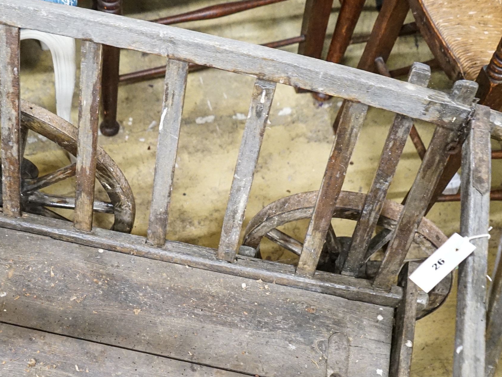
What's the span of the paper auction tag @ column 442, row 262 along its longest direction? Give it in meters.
0.1
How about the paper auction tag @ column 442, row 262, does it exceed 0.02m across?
Yep
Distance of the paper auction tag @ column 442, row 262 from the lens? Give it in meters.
1.3
